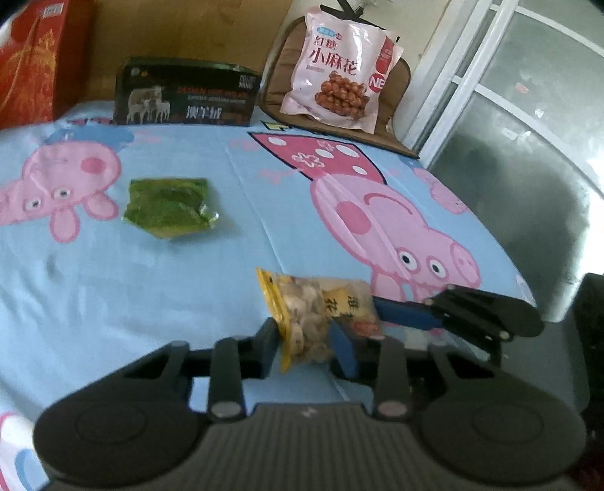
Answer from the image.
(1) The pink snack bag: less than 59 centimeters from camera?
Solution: yes
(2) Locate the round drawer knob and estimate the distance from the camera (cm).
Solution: not in view
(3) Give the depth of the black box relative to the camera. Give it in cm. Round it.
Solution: 29
